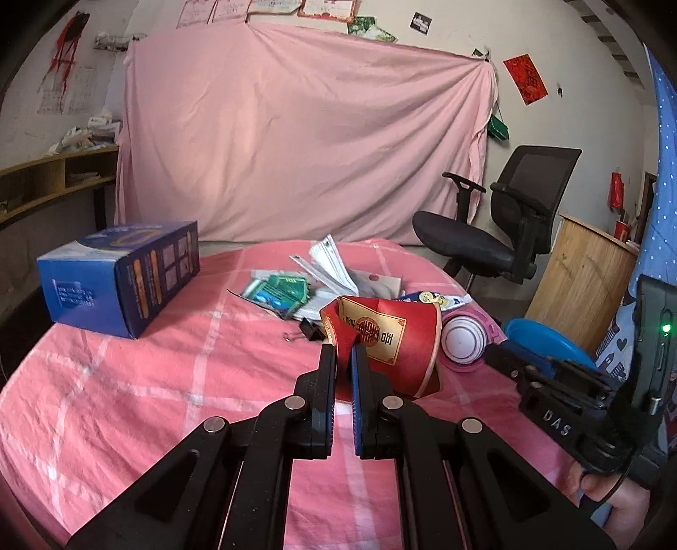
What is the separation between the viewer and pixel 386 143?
1087mm

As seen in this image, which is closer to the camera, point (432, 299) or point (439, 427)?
point (439, 427)

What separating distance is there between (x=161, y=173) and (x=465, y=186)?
4.799 feet

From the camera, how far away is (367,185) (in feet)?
3.827

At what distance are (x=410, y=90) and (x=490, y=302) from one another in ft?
4.499

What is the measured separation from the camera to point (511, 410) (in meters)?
0.176

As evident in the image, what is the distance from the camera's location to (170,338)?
0.193m

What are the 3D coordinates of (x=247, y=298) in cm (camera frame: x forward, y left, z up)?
(26.2, 9.7, -1.3)

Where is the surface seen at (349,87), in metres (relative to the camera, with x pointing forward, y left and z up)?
(0.943, -0.047, 0.918)

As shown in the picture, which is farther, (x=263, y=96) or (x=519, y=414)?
(x=263, y=96)

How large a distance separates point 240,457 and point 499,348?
190mm

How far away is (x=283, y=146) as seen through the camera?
1040 mm

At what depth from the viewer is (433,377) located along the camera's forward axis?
0.484 feet

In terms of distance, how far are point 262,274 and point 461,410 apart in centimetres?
26.3

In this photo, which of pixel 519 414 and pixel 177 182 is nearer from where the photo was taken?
pixel 519 414

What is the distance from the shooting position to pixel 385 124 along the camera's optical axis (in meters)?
1.045

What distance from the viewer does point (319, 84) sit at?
0.922 metres
